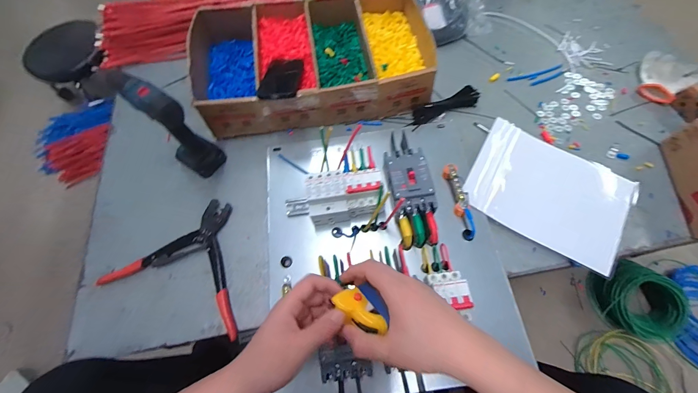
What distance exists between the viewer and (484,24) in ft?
2.733

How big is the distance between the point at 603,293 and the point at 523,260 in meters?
0.610

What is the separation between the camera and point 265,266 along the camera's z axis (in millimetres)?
557

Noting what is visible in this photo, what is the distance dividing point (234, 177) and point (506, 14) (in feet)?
2.882

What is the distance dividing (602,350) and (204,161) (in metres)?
1.224

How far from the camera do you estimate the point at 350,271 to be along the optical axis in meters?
0.345

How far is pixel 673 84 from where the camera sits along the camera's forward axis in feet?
2.321

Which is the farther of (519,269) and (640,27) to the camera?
(640,27)

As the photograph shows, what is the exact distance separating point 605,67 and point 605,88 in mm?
75

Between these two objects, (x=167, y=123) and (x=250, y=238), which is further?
(x=250, y=238)

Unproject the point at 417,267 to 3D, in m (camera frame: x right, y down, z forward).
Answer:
(0.123, 0.128, 0.533)

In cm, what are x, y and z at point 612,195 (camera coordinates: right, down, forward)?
(48.9, -0.1, 54.8)

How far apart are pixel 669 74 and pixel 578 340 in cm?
76.4

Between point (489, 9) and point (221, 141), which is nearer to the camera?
point (221, 141)

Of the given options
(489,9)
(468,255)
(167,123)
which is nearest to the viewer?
(167,123)

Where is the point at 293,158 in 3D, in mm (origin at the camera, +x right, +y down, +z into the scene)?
(-121, -84, 650)

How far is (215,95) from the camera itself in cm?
67.1

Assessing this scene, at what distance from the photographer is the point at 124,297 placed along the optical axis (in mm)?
538

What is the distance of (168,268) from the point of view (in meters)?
0.555

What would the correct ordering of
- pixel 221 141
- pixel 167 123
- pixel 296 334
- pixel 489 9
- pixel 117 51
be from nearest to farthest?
pixel 296 334 → pixel 167 123 → pixel 221 141 → pixel 117 51 → pixel 489 9

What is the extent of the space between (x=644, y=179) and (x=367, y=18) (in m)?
0.721

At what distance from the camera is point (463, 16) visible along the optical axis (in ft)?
2.639

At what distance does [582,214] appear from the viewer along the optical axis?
1.828 ft
